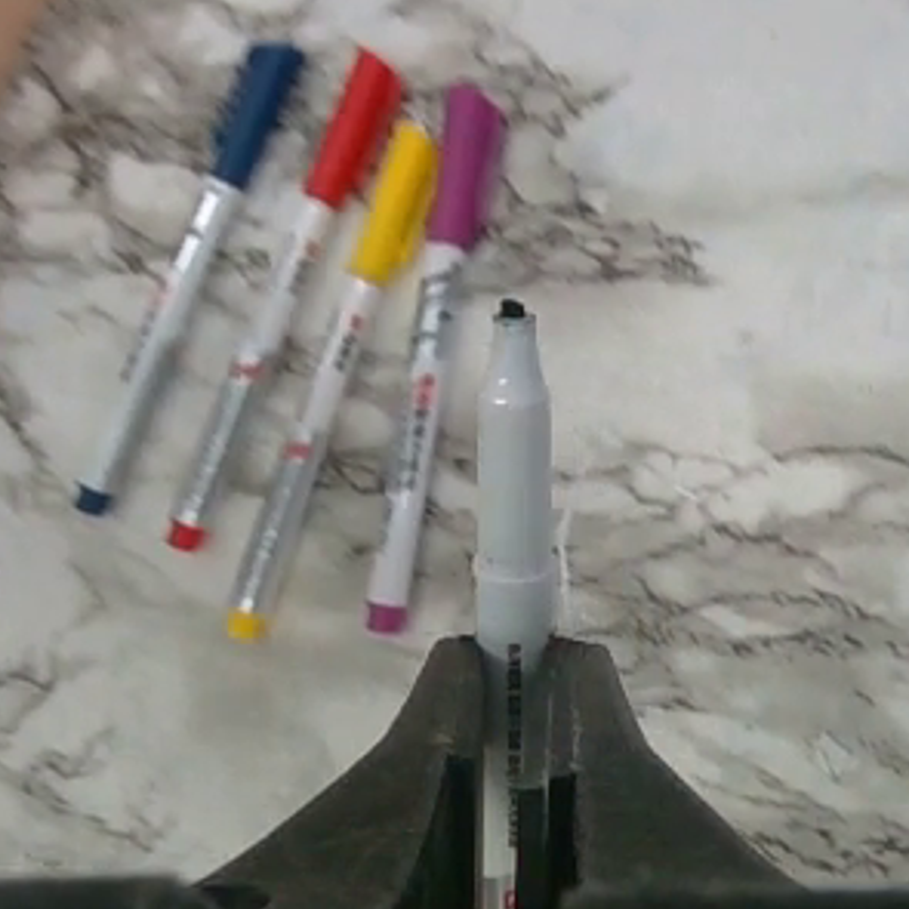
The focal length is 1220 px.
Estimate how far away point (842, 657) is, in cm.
27.9
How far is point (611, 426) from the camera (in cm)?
30.0
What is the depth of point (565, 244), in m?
0.31
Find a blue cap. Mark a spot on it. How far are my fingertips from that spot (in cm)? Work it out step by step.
Where the fingertips would meet: at (523, 663), depth ≈ 14.9 cm
Blue cap: at (269, 69), depth ≈ 32.8 cm
Ahead = object depth − fingertip depth = 32.8 − 14.9 = 17.9 cm
Right of the fingertips ≈ -7.7 cm
Down from the fingertips ≈ -13.9 cm
Straight-line distance = √(ahead² + right² + down²) = √(17.9² + (-7.7)² + (-13.9)²) = 23.9 cm
